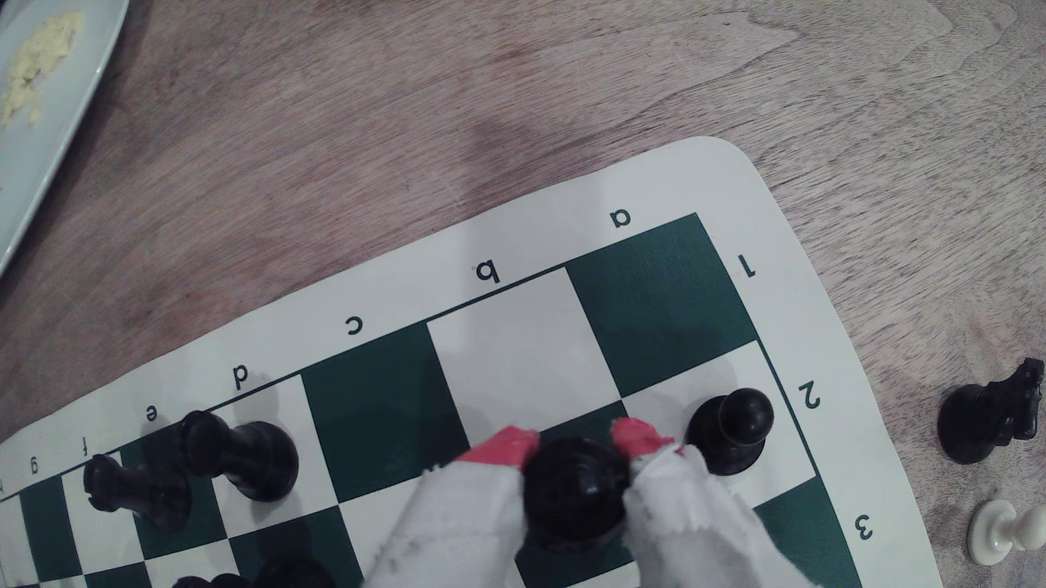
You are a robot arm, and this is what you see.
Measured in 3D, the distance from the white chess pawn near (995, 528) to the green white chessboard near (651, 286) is 11.8 cm.
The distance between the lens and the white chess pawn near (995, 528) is 12.7 cm.
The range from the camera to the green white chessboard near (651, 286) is 16.6 cm.
